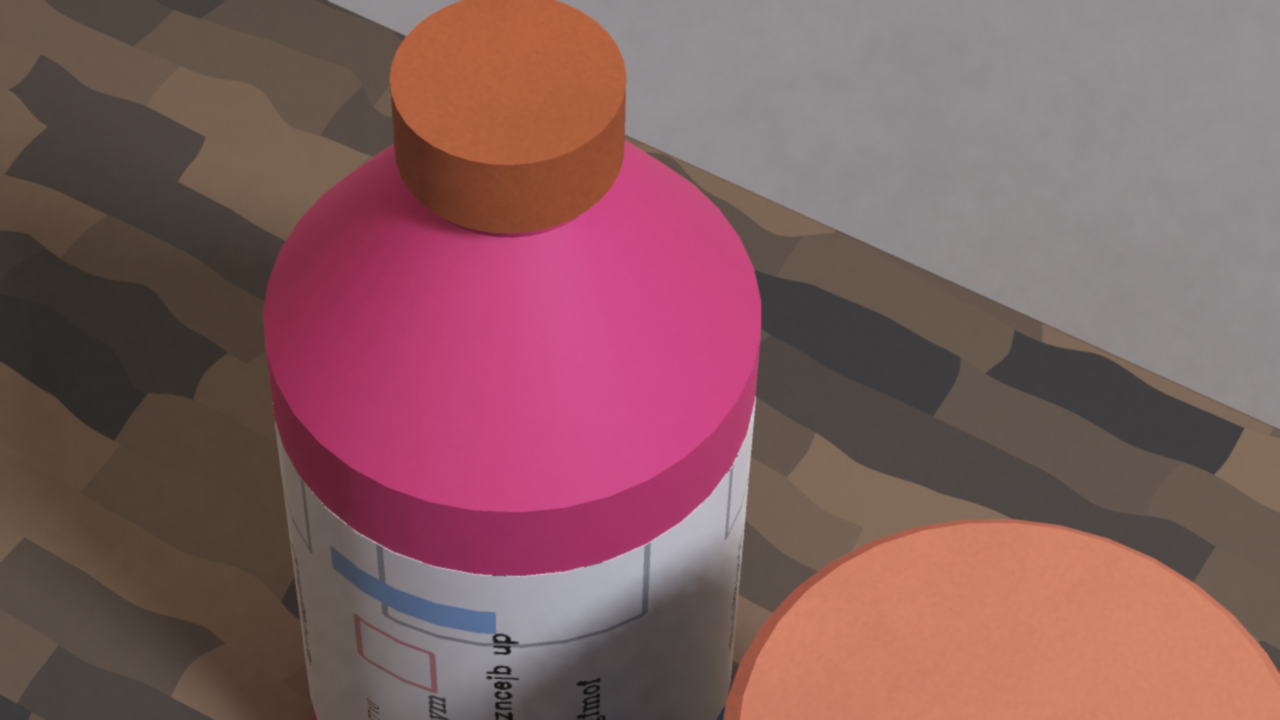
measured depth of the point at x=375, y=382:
37.8 cm
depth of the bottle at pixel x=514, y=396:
37.4 cm
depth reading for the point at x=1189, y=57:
183.5 cm
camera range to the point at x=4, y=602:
49.4 cm
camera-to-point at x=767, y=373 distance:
52.8 cm
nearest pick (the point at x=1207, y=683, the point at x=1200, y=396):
the point at x=1207, y=683
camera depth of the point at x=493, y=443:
37.6 cm
